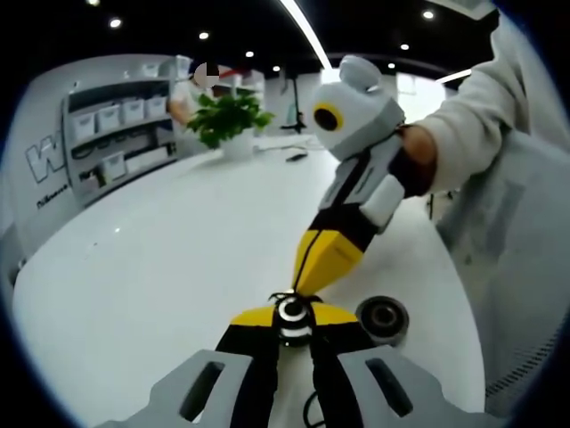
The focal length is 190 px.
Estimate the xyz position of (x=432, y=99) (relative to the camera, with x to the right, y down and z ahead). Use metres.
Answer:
(3.787, -3.205, 3.222)

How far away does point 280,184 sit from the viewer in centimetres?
41.4

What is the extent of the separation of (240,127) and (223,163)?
0.16 meters

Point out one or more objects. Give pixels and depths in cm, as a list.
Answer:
- small metal wheel (294, 311): 12.2 cm

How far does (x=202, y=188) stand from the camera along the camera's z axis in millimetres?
442

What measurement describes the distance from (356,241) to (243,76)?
177.50 inches

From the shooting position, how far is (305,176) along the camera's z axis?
44.8 cm

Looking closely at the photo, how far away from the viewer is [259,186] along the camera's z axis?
0.41 metres

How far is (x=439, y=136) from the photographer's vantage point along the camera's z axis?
127mm

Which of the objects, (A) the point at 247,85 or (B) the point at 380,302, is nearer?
(B) the point at 380,302

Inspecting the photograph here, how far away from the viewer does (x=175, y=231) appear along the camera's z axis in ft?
0.87

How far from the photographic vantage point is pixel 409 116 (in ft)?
12.32

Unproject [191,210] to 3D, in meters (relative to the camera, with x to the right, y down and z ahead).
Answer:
(-0.189, -0.017, 0.327)

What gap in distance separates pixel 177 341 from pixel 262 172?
18.28 inches

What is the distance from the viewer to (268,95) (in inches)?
168.84

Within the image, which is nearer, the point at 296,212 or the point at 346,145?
the point at 346,145

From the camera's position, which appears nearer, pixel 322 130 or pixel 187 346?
pixel 187 346

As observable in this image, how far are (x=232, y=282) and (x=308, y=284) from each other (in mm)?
88
